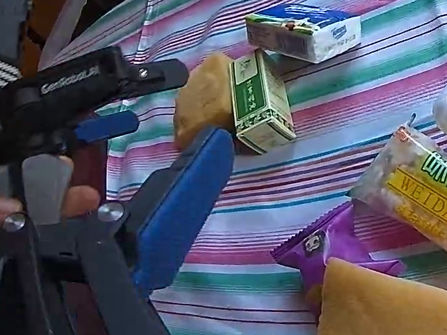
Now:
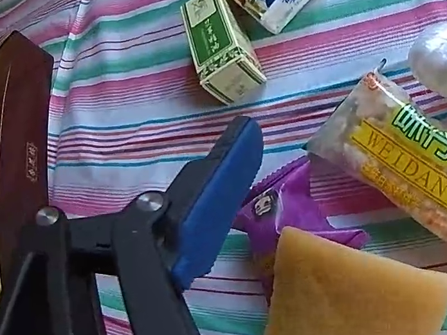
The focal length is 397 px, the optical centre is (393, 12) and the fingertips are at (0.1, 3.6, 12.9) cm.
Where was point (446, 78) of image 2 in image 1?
out of view
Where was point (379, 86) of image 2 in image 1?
[409, 138]
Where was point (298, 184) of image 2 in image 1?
[342, 225]
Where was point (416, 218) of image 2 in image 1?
[445, 249]
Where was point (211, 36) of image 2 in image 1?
[250, 96]
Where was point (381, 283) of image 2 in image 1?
[412, 303]
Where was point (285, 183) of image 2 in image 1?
[331, 225]
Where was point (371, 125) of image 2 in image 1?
[403, 171]
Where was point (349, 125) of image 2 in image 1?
[385, 172]
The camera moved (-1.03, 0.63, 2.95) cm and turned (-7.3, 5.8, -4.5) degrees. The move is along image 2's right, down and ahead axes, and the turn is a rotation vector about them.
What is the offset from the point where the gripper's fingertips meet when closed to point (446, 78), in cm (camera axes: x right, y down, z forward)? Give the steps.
Match in image 1: out of view, so can't triangulate
Depth by eye ≈ 16.7 cm
Right of the camera = (x - centre x) × depth / focal length = (446 - 393) × 16.7 / 397 = 2.2 cm
Down from the camera = (y - centre y) × depth / focal length = (78 - 12) × 16.7 / 397 = 2.8 cm
From the fingertips = (right, down, depth) - fingertips = (2.2, 2.8, 16.7) - (0.1, 3.6, 12.9) = (2.1, -0.8, 3.8) cm
Between the fingers? no
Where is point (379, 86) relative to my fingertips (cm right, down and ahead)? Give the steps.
Match in image 1: (409, 138)
Lens distortion: small
With the camera's turn undone = (409, 138) rotated by (7.3, -5.8, 4.5) degrees = (361, 84)
Shift in x = 361 - 379 = -18 px
Pixels from centre = 361 - 393 = -32 px
Depth = (focal length × move right - pixels from centre × move ahead) / shift = (397 × (-1.03) - (-32) × 2.95) / (-18) = (-408.91 - (-94.4)) / (-18) = -314.51 / (-18) = 17.5 cm
Right of the camera = (x - centre x) × depth / focal length = (379 - 393) × 17.5 / 397 = -0.6 cm
Down from the camera = (y - centre y) × depth / focal length = (86 - 12) × 17.5 / 397 = 3.3 cm
From the fingertips = (right, down, depth) - fingertips = (-0.6, 3.3, 17.5) - (0.1, 3.6, 12.9) = (-0.7, -0.3, 4.6) cm
Between the fingers? no
